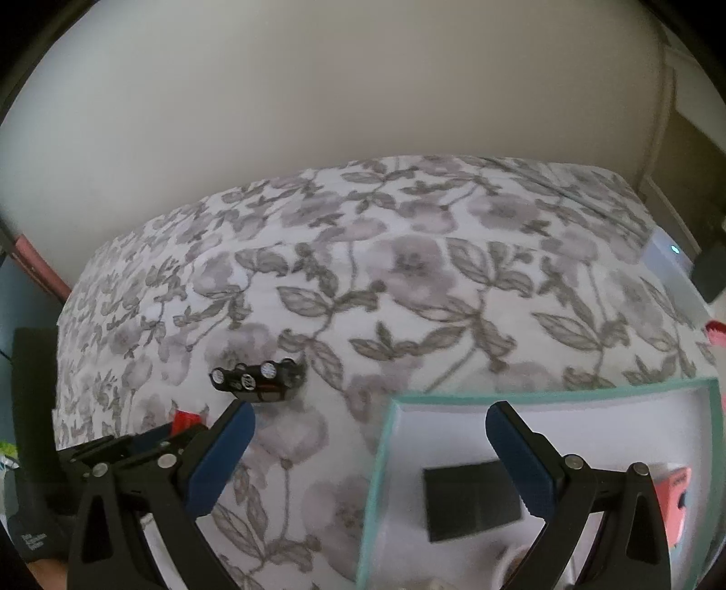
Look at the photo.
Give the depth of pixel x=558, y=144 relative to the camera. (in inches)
11.3 in or so.
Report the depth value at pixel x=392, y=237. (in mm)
Its depth is about 237 mm.
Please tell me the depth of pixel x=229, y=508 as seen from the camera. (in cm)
Roughly 15.4 cm.
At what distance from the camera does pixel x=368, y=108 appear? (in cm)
Roughly 30.4 cm.
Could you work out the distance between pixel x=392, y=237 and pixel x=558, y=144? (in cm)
I'd say 33.2 cm.
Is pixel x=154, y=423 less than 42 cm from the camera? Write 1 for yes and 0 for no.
1
